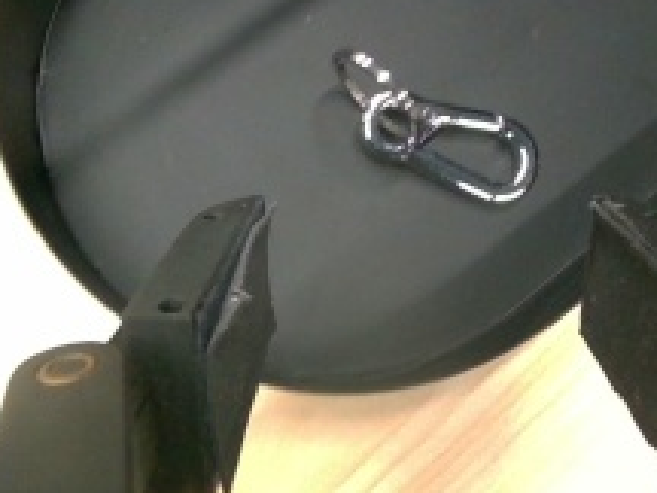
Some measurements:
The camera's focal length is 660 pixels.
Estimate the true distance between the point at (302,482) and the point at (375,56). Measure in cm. About 11.1cm.
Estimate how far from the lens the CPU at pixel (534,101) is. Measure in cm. No CPU visible.
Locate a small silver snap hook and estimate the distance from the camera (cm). (436,129), 17.5cm
